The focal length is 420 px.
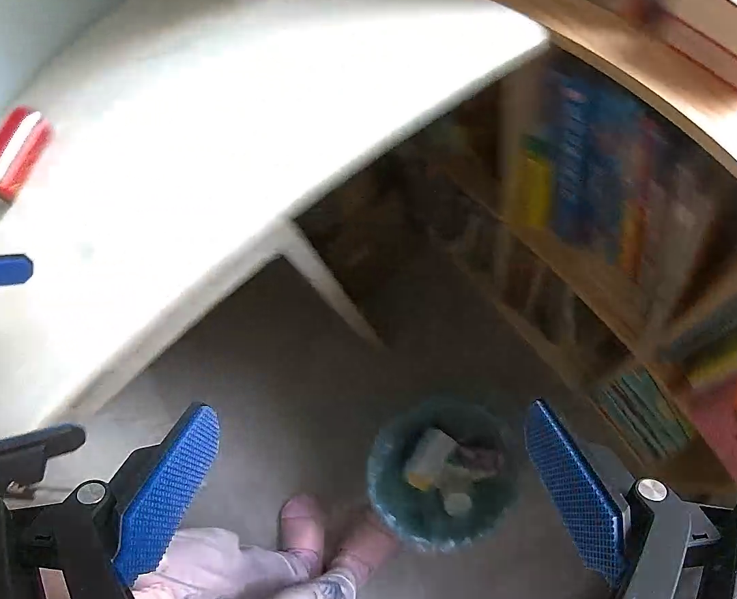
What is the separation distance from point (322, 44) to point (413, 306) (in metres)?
0.73

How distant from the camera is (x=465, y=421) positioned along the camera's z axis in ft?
2.29

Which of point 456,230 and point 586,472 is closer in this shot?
point 586,472

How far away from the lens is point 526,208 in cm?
56.3

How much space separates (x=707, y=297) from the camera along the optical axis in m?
0.31

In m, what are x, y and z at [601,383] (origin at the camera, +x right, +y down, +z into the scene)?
(0.433, 0.156, 0.684)

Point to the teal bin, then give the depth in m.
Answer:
[386, 505], 0.613 m

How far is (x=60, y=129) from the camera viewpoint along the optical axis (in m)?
0.38

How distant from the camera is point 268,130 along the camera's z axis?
267 millimetres

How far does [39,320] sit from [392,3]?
40.2 centimetres

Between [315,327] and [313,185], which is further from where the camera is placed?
[315,327]

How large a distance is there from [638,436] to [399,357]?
0.55 meters

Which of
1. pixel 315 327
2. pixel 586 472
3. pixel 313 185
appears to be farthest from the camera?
pixel 315 327

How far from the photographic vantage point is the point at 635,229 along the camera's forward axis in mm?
456

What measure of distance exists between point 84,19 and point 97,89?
0.32m

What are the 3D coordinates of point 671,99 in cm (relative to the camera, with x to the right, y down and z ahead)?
(22.0, -14.4, 21.9)

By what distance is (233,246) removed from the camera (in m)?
0.24

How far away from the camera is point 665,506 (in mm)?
62
